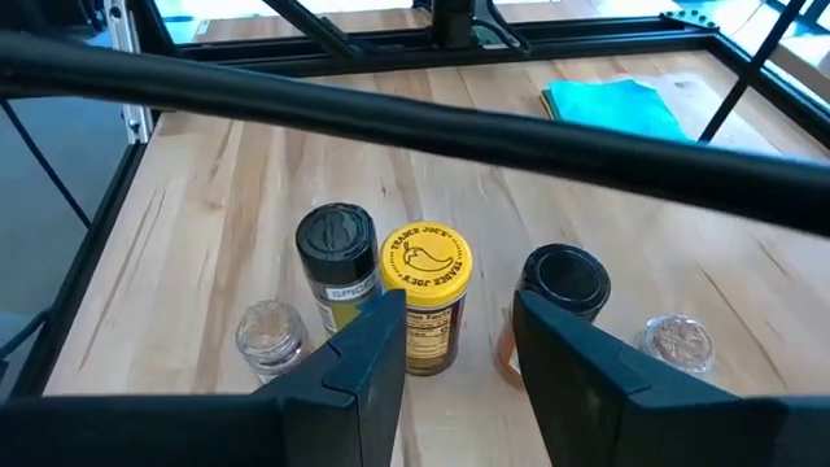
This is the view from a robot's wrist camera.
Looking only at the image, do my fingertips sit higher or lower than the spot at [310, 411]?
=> higher
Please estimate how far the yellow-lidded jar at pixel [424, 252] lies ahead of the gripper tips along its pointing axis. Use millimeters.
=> roughly 106mm
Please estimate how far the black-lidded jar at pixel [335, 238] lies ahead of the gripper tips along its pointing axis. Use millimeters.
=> roughly 117mm
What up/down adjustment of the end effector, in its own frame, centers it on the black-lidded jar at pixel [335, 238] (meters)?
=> down by 0.025m
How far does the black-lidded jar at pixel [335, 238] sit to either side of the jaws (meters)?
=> left by 0.058m
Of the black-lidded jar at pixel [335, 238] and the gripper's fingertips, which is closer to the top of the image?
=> the black-lidded jar at pixel [335, 238]
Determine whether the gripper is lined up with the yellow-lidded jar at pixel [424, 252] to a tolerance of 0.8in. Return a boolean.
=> false
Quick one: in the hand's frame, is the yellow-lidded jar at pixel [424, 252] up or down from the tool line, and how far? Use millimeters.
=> down by 29mm
